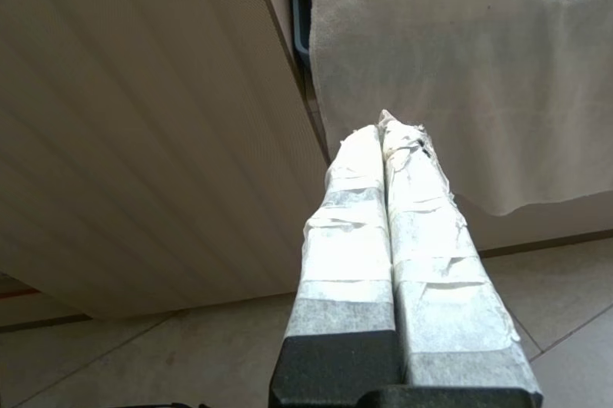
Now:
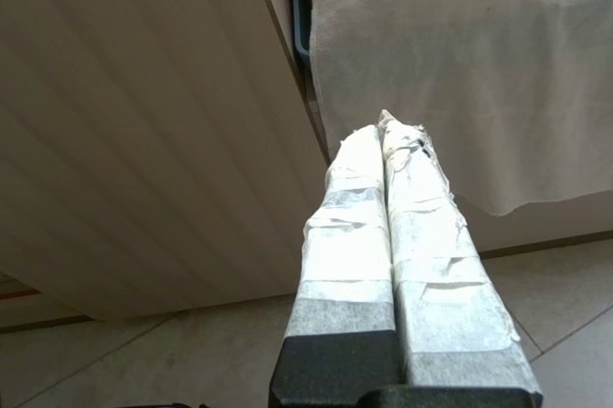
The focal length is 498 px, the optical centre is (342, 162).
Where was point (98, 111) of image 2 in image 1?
[96, 110]
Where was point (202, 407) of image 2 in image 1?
[202, 407]
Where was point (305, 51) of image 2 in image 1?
[305, 50]
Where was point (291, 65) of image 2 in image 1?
[290, 64]
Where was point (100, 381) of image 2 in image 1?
[99, 380]
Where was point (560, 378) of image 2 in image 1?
[560, 377]
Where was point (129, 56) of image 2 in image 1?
[128, 55]
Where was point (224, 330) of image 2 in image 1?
[223, 329]
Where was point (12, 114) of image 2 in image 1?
[10, 113]
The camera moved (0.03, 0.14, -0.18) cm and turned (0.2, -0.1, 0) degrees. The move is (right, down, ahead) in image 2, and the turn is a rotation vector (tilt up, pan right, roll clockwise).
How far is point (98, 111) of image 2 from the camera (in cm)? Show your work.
Match in image 1: (96, 110)
Lens distortion: small
With the camera's turn undone = (96, 110) rotated by (-0.2, 0.1, 0) degrees = (97, 112)
Shift in x = 97 - 98 = -1 px, too small to triangulate
Estimated depth ≈ 37.0 cm
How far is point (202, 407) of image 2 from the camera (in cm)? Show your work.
Match in image 1: (202, 407)
Lens distortion: small
With the camera's turn undone = (202, 407) rotated by (-0.2, 0.1, 0) degrees = (203, 409)
Shift in y = 409 - 407 = 2 px, too small to triangulate
Estimated depth ≈ 69.0 cm
